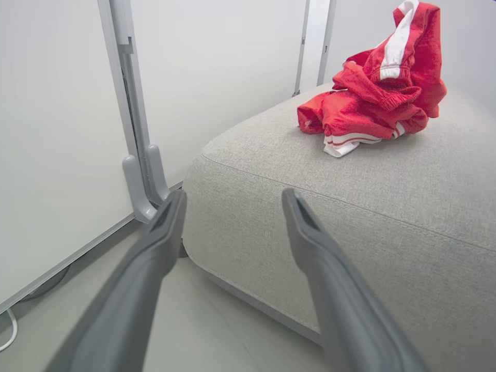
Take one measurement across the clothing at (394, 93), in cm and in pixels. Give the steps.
Physical size: about 15.4 cm
Edges: (355, 54), (426, 125)
Size in pixels = sqrt((426 - 355)^2 + (125 - 54)^2) = 100 px
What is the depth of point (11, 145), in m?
0.41
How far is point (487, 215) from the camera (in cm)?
26.1
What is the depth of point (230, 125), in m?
1.00
